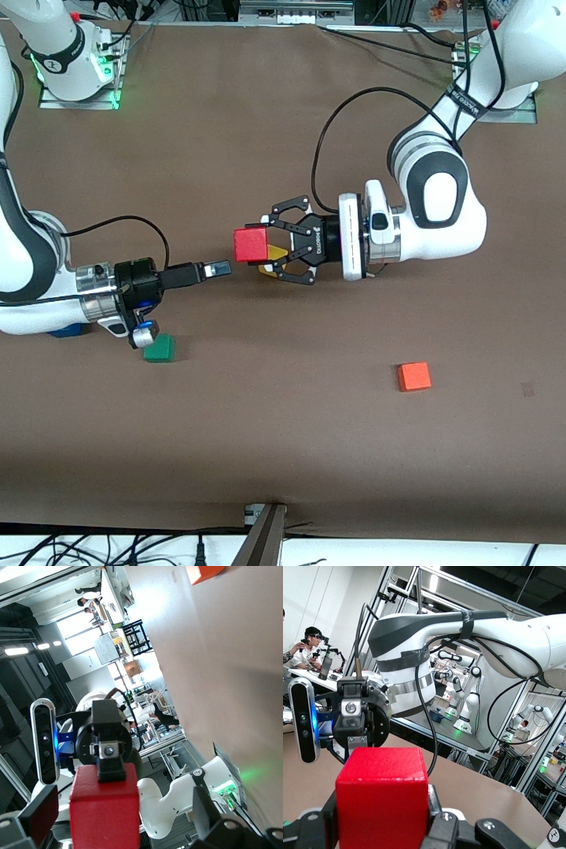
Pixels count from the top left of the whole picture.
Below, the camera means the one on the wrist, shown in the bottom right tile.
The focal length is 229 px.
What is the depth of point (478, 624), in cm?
40.1
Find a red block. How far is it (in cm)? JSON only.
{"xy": [381, 802], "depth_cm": 11.5}
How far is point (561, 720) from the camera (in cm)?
122.8
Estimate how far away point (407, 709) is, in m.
0.43
